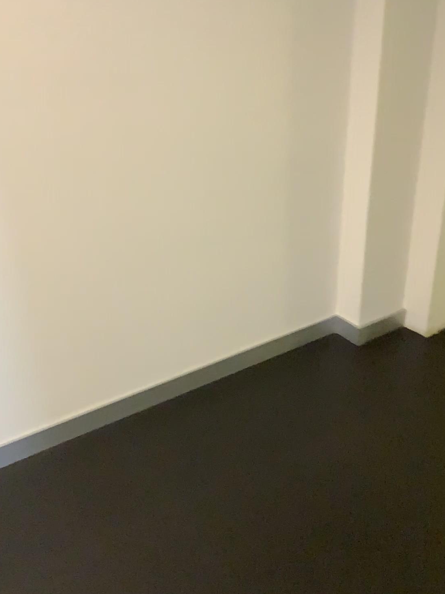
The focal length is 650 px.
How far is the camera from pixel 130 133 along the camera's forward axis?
187 centimetres

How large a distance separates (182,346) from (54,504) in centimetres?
68

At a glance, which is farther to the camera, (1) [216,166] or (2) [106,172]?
(1) [216,166]

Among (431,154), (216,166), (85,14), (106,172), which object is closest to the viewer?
(85,14)

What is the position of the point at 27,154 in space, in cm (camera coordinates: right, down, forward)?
(-52, -38, 173)

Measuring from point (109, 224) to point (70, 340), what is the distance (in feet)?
1.26

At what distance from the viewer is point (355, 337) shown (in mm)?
2608

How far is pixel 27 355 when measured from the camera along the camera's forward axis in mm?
1960

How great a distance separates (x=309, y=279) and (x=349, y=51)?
0.84 m

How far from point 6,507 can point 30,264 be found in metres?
0.71

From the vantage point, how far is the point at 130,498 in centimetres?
192

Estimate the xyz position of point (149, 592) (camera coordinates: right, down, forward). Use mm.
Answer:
(-184, 742, 1631)

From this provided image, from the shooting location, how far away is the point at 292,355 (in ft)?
8.36

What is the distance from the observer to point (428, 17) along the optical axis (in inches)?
85.2

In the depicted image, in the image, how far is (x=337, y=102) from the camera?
7.32 ft

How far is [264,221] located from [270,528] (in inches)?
40.3

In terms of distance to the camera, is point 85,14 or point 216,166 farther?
point 216,166

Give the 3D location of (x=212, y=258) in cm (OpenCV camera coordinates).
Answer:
(-3, -13, 222)

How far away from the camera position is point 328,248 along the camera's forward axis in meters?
2.50

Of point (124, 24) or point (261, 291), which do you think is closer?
point (124, 24)

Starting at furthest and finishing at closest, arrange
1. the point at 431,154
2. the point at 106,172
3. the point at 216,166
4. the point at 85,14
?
the point at 431,154 → the point at 216,166 → the point at 106,172 → the point at 85,14

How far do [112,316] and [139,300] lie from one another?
0.34 ft

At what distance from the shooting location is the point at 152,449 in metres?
2.10
